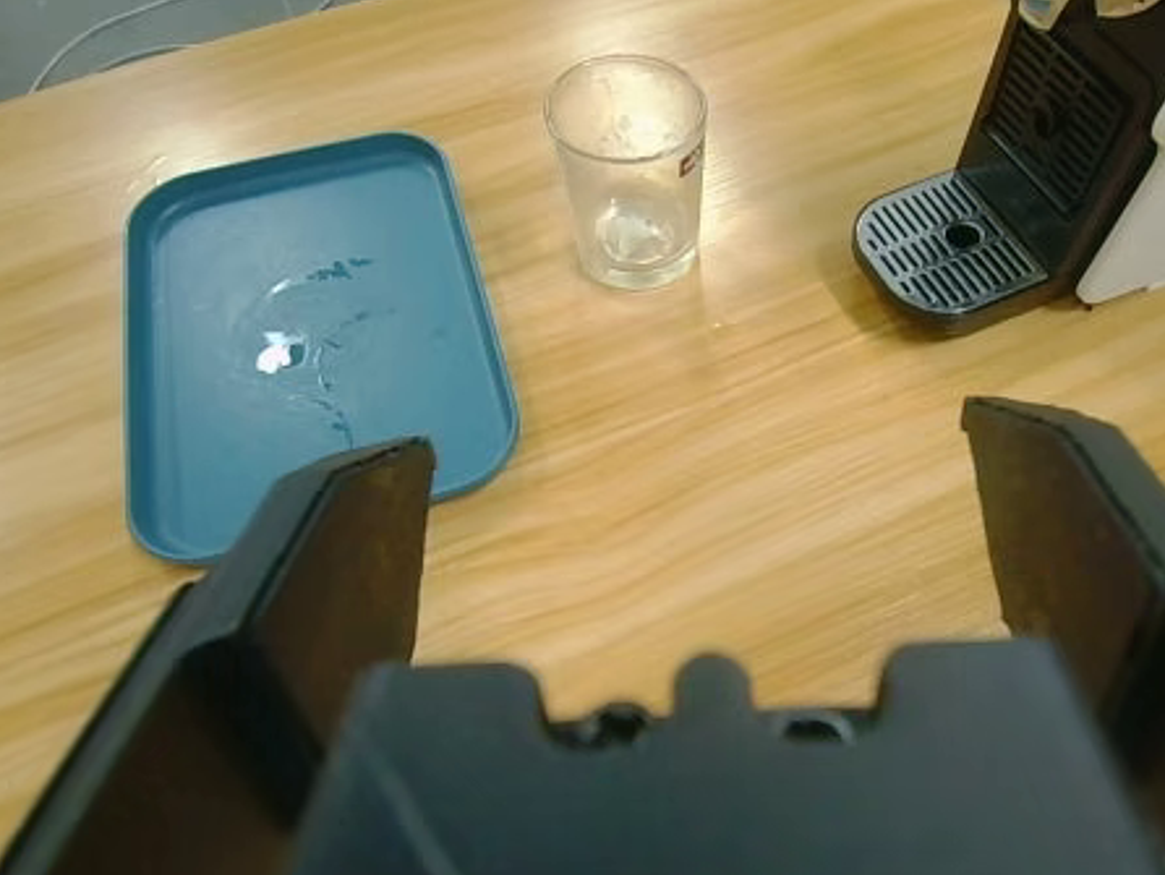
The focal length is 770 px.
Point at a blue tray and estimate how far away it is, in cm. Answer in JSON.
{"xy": [312, 319], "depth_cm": 39.2}
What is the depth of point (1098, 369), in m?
0.383
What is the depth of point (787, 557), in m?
0.338
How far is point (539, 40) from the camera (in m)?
0.494
